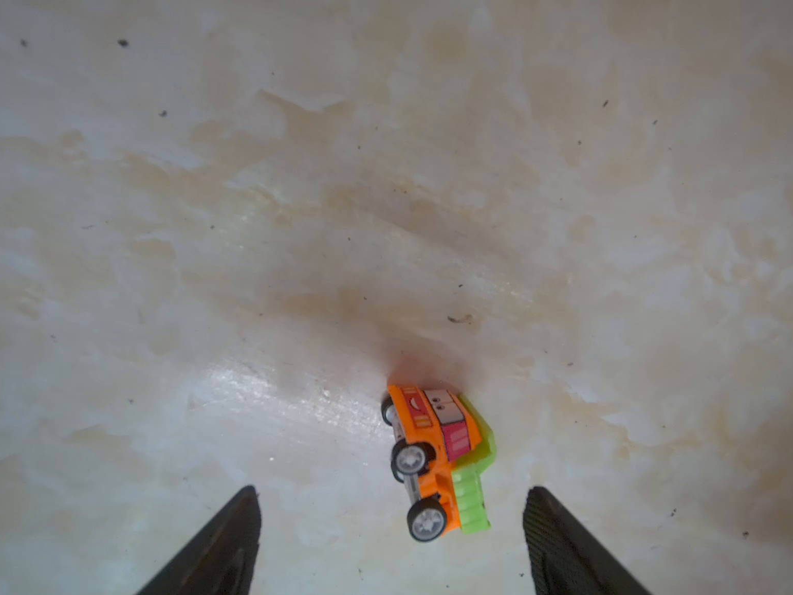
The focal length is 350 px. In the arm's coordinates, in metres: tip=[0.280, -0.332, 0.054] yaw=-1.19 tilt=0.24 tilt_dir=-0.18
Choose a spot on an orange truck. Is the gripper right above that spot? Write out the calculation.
Orange truck: at (443, 453)
Going straight down, the gripper lands at: (389, 466)
Error right in the image ≈ 0.018 m
Error up in the image ≈ 0.004 m
Image right, in the arm's axes = (cos(yaw), sin(yaw)) = (cos(-1.19), sin(-1.19)) = (0.372, -0.928)
Image up, in the arm's axes = (-sin(yaw), cos(yaw)) = (0.928, 0.372)
Move = error right * image right + error up * image up = 0.018 * (0.372, -0.928) + 0.004 * (0.928, 0.372) = (0.010, -0.015) m
Target = tip + move = (0.280, -0.332) + (0.010, -0.015) = (0.290, -0.347) m
Length of the move = sqrt(0.010^2 + (-0.015)^2) = 0.018 m
Lined up (within 0.02 m)? 0.018 < 0.02, so yes
